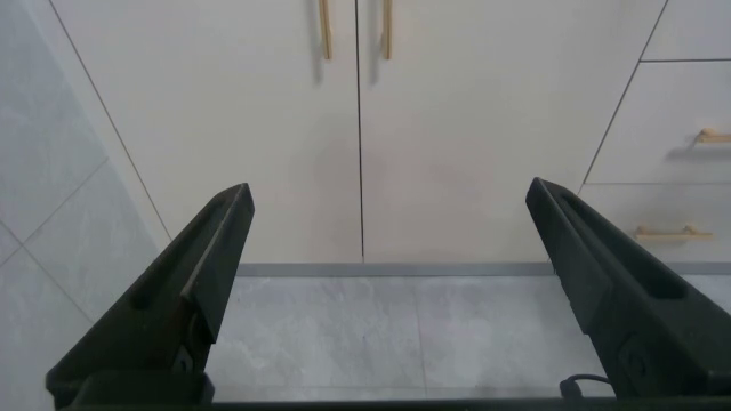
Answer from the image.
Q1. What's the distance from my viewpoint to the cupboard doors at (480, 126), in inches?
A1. 23.9 in

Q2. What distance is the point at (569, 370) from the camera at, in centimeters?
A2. 78.3 cm

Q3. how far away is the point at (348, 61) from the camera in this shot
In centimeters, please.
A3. 53.9 cm

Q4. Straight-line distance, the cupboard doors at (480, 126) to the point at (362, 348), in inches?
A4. 21.2 in

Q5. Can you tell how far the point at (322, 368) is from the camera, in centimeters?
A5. 80.7 cm

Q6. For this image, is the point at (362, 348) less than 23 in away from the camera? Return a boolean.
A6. false

